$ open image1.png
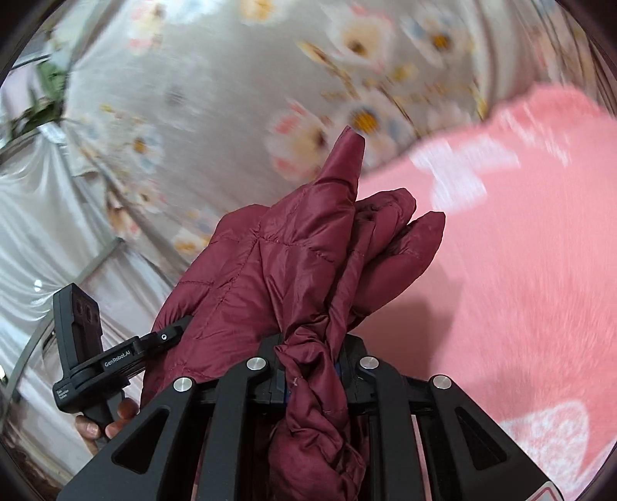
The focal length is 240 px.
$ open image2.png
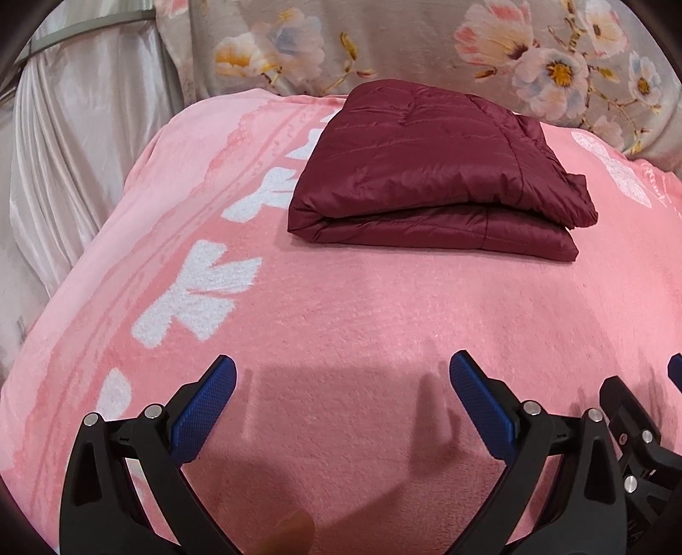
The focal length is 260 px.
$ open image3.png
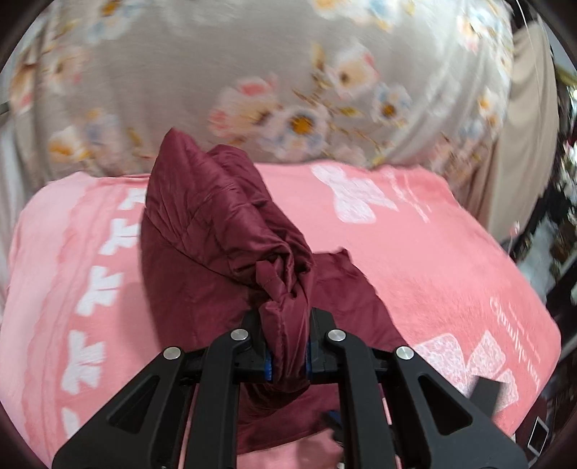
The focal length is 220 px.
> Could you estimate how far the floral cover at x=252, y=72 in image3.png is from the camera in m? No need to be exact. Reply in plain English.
The distance between the lens and the floral cover at x=252, y=72 in image3.png is 0.43 meters.
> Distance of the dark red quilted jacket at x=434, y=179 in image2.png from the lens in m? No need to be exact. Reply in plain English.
Looking through the camera, the dark red quilted jacket at x=434, y=179 in image2.png is about 0.15 meters away.
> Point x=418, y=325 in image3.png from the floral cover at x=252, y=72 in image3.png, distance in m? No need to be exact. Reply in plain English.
Taking depth into account, point x=418, y=325 in image3.png and the floral cover at x=252, y=72 in image3.png are 0.65 meters apart.
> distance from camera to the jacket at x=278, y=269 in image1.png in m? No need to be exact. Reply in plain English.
The depth at the jacket at x=278, y=269 in image1.png is 0.12 meters.
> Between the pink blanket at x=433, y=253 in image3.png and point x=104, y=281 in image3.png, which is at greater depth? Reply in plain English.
Between the pink blanket at x=433, y=253 in image3.png and point x=104, y=281 in image3.png, the more distant from the lens is the pink blanket at x=433, y=253 in image3.png.
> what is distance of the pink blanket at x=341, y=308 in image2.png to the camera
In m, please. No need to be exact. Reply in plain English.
From the lens, the pink blanket at x=341, y=308 in image2.png is about 0.16 meters away.
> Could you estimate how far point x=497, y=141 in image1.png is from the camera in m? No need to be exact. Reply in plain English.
The distance from the camera to point x=497, y=141 in image1.png comes out to 0.35 meters.
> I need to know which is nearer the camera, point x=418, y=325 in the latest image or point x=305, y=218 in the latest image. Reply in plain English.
Looking at point x=418, y=325 in the latest image and point x=305, y=218 in the latest image, what sits nearer the lens is point x=418, y=325 in the latest image.
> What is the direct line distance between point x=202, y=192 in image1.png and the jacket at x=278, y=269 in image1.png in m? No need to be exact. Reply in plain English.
Between point x=202, y=192 in image1.png and the jacket at x=278, y=269 in image1.png, the distance is 0.67 meters.
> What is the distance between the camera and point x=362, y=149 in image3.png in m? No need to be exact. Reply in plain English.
The camera is separated from point x=362, y=149 in image3.png by 0.72 meters.
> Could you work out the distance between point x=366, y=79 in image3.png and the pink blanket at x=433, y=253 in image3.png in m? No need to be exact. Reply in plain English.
The direct distance between point x=366, y=79 in image3.png and the pink blanket at x=433, y=253 in image3.png works out to 0.53 meters.
